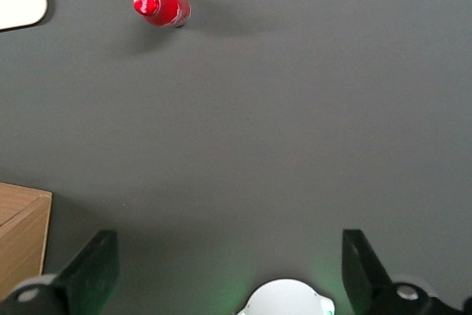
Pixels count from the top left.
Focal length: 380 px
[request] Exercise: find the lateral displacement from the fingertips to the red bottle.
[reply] Left 99 mm.
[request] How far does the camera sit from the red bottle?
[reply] 477 mm.
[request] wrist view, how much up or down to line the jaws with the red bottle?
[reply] Up 132 mm.
